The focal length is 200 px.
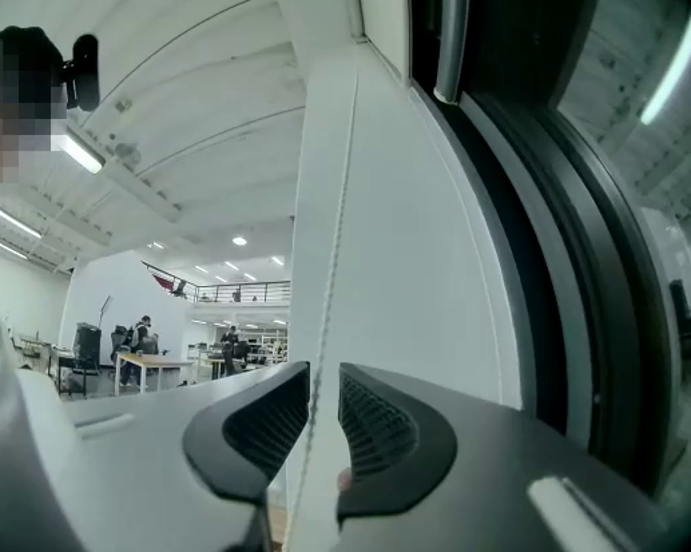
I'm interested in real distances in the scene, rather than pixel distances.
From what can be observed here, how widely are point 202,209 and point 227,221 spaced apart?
379mm

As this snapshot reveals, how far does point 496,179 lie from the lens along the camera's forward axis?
0.648 ft

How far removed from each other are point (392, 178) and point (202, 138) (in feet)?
5.258

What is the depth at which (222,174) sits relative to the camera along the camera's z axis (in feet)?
4.638

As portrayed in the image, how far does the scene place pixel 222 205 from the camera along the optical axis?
1.679 meters

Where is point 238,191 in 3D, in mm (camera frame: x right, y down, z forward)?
(-982, -782, 1632)

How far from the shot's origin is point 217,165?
4.318 feet

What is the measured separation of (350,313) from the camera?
195 mm

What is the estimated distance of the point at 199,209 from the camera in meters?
1.695

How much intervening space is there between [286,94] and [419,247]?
1323 mm

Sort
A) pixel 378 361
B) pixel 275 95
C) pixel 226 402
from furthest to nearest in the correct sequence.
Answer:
pixel 275 95, pixel 378 361, pixel 226 402

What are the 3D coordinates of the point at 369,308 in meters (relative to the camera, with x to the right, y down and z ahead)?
(0.023, 0.031, 0.194)

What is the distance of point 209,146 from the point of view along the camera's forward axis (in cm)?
113.9

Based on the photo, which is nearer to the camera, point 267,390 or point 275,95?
point 267,390

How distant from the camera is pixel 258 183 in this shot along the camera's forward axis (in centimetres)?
157.6

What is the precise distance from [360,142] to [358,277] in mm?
213

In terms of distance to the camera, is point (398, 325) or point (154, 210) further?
point (154, 210)

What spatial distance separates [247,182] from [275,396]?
74.51 inches

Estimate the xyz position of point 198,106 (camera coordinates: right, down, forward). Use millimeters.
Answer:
(-904, -1071, 838)

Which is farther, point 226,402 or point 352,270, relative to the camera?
point 352,270

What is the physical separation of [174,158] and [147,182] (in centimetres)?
51.3

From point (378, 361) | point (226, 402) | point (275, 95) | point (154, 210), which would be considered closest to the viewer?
point (226, 402)

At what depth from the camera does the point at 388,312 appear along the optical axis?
19.1cm
